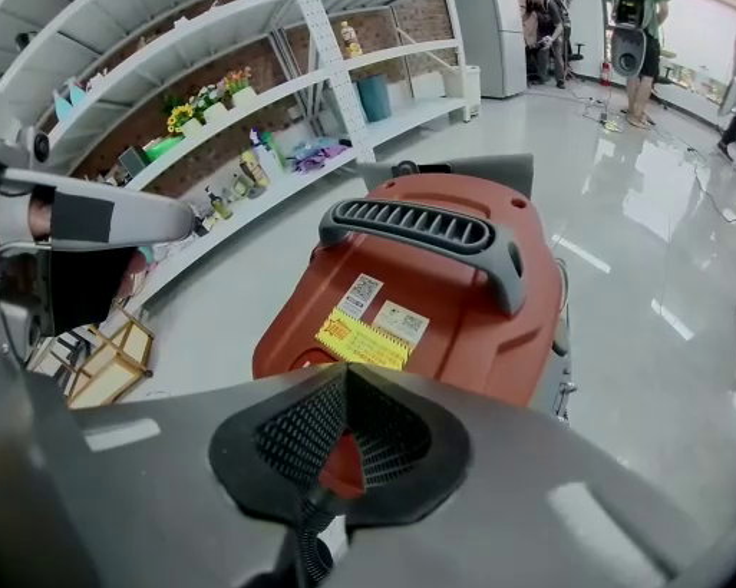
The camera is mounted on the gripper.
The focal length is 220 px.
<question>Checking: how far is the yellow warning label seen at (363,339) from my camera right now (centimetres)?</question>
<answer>12.9cm</answer>
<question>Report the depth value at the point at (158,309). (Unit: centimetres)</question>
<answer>88.6cm</answer>
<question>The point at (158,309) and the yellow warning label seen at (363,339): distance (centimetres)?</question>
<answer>135.3cm</answer>
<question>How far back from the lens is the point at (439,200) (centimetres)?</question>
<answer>16.1cm</answer>
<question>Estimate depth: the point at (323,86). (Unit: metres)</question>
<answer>0.867m</answer>
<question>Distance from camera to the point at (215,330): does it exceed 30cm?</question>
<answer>yep</answer>
